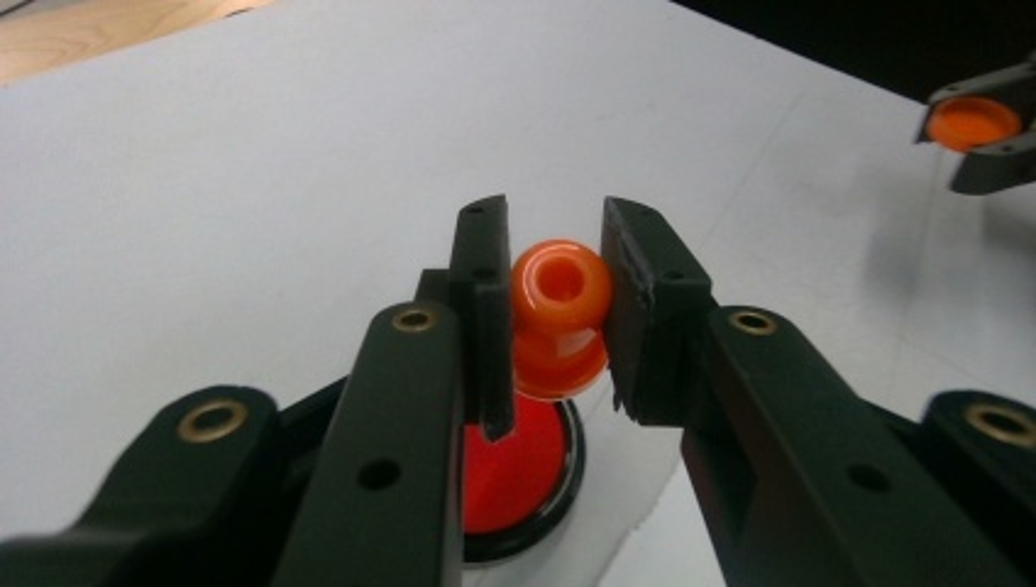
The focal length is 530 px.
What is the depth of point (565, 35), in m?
0.357
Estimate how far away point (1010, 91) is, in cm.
21.3
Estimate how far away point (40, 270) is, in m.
0.180
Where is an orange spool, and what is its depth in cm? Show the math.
Position in the image: (558, 275)
Opposite edges: (560, 240), (560, 397)
Apparent size = 397 - 240 = 157 px
Physical size ≈ 3.1 cm
Distance = focal length · physical size / apparent size = 530 · 3.1 / 157 = 10.5 cm
